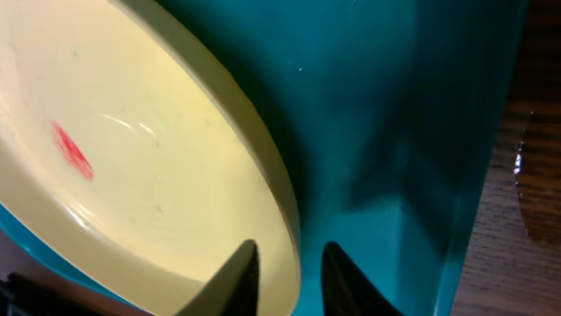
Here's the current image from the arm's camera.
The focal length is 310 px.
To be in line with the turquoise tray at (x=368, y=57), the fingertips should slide 0.02 m right.
